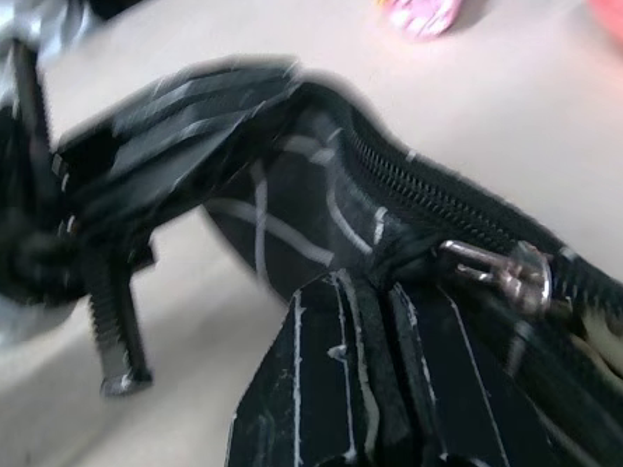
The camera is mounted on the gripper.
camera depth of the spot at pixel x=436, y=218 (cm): 9
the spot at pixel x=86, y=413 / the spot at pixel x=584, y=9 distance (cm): 37
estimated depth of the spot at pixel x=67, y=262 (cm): 16
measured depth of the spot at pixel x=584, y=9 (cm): 35
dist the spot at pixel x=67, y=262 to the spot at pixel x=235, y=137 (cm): 7
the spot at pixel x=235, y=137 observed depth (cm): 14
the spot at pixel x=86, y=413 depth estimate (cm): 24
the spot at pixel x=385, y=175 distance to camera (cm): 10
